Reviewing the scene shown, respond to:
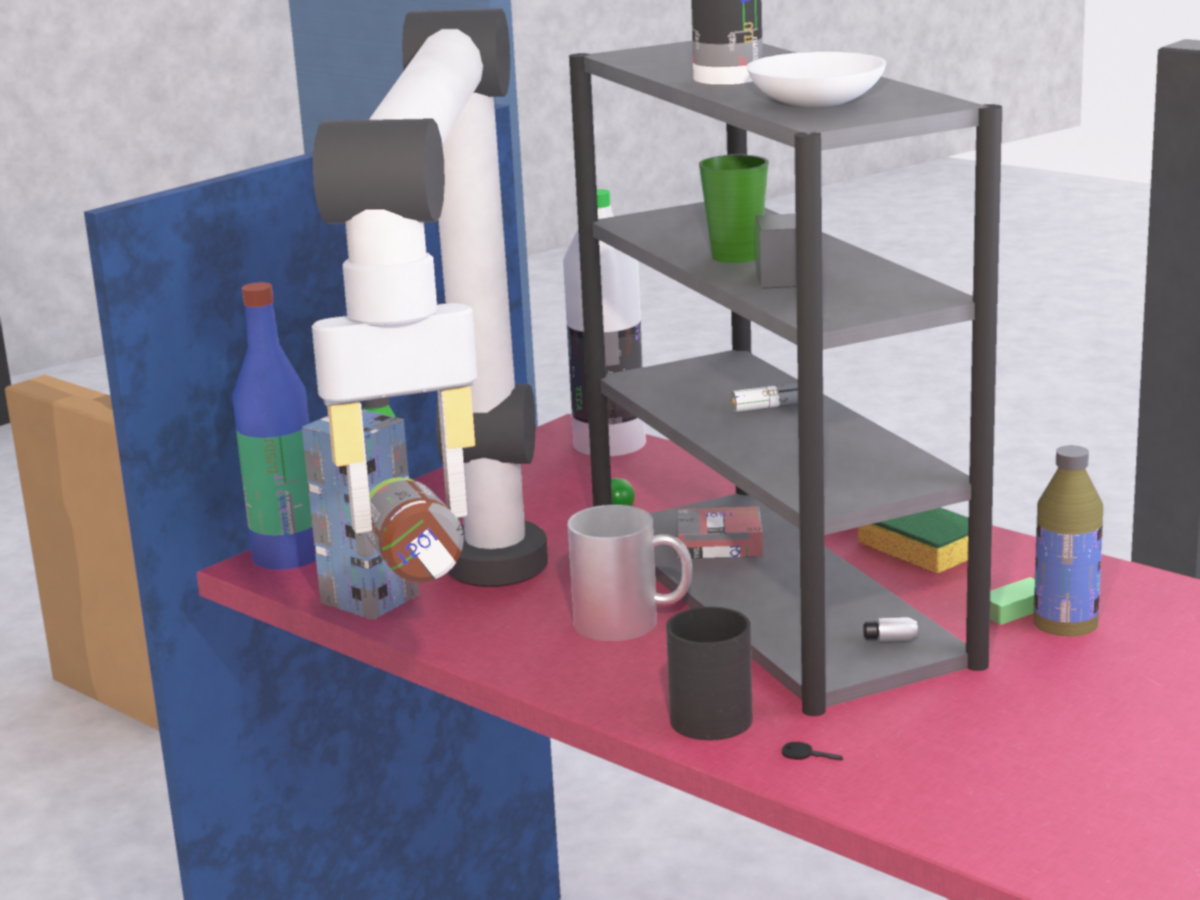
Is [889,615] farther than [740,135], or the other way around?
[740,135]

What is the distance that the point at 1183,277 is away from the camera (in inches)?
123.35

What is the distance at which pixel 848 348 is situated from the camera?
509.1 cm

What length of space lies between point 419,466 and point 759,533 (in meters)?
0.569

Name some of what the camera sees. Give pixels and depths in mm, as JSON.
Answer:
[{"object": "mug", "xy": [618, 572], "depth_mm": 1898}, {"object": "block", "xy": [1012, 601], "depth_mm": 1917}]

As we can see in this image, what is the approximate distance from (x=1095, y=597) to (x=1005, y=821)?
35.9cm

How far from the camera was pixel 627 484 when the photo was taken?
86.65 inches

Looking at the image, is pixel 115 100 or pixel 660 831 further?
pixel 115 100

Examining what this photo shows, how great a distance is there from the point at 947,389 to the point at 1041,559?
293.3 centimetres

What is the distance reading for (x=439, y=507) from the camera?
1.636 m

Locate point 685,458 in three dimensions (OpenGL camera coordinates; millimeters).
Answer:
(101, -10, -2361)

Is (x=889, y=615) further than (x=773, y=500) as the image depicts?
Yes

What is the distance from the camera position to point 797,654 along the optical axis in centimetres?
184.7

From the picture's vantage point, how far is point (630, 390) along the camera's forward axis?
6.716 feet

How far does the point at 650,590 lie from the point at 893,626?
23.8 centimetres

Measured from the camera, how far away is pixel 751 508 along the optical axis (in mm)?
2103

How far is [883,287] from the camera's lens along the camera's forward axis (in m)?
1.766

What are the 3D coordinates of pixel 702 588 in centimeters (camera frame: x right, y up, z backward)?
(10.2, -13.8, -199.0)
